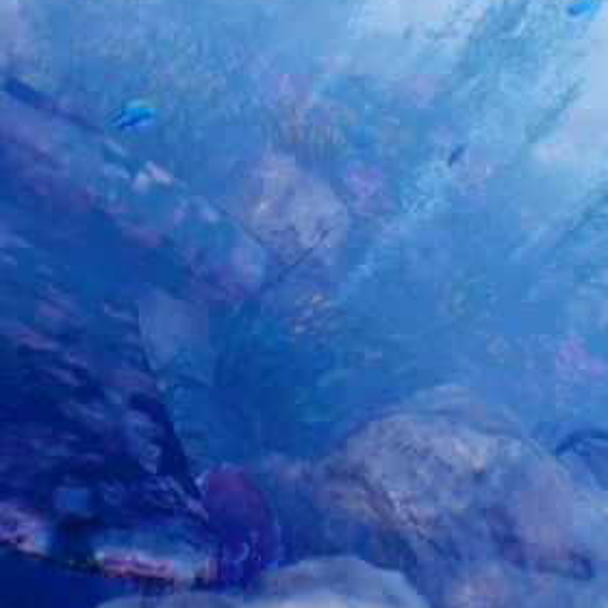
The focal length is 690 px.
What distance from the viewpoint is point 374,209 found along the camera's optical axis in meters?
13.1

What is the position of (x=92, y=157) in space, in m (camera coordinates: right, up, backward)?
(-2.73, 1.89, -8.48)

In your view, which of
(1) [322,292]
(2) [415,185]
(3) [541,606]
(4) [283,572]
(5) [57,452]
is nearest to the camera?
(5) [57,452]

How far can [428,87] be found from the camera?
16332 millimetres

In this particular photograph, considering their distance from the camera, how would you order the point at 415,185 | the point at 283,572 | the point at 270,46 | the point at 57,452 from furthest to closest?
the point at 270,46 → the point at 415,185 → the point at 283,572 → the point at 57,452

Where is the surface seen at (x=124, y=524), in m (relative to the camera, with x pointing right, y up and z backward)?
(-1.08, -1.29, -4.11)

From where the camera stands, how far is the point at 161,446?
208 inches

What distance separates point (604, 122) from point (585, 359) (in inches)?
561

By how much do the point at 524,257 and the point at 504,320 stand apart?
257 centimetres

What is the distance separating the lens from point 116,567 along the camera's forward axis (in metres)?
3.73

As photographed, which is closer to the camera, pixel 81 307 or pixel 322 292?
pixel 81 307

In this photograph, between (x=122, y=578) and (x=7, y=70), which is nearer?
(x=122, y=578)

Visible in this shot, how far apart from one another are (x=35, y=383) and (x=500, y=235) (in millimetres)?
12222

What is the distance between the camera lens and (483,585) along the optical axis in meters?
7.41

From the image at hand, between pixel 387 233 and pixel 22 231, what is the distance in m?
7.67

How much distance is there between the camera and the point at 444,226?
14.5 m

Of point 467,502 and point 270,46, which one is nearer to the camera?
point 467,502

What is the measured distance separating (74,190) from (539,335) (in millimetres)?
9775

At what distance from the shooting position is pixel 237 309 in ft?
30.6

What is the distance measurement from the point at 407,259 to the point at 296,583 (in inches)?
336

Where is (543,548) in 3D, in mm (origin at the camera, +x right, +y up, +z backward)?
(2378, -2451, -7769)

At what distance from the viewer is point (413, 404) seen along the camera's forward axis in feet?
34.7

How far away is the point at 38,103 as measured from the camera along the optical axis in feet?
28.6
